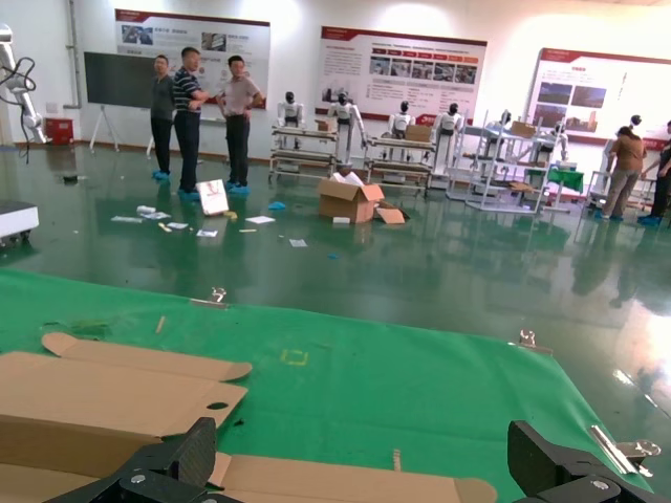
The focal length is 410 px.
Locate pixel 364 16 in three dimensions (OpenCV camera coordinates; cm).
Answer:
(35.2, -315.1, 539.3)

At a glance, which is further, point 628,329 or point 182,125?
point 182,125

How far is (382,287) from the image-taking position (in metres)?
2.880

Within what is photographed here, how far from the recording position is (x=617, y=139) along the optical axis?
4860 mm

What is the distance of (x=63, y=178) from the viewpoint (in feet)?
15.702

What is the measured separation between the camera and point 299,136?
5678 mm

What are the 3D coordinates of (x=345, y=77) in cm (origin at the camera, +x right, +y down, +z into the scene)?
(10.6, -244.0, 563.4)

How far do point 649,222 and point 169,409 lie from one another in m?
6.339

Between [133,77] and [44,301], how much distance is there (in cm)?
624.3

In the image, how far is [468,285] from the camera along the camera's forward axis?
10.023 feet

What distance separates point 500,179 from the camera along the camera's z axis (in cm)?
541.9

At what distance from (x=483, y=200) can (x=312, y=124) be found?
2556mm

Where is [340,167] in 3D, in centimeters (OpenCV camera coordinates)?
(3.0, -106.3, 502.1)

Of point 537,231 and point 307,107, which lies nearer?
point 537,231

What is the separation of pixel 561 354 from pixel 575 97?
4.344 meters

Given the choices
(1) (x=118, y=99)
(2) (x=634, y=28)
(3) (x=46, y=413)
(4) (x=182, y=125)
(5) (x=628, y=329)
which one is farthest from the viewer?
(1) (x=118, y=99)

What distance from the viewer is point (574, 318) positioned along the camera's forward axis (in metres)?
2.661

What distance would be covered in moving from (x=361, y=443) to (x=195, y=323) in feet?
1.238

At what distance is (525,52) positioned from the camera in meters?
5.249

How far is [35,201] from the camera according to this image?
3934 millimetres

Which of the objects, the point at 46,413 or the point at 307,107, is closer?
the point at 46,413

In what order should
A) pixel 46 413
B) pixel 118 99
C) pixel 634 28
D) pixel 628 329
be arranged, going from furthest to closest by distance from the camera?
pixel 118 99 → pixel 634 28 → pixel 628 329 → pixel 46 413

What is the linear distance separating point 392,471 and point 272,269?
262.0cm
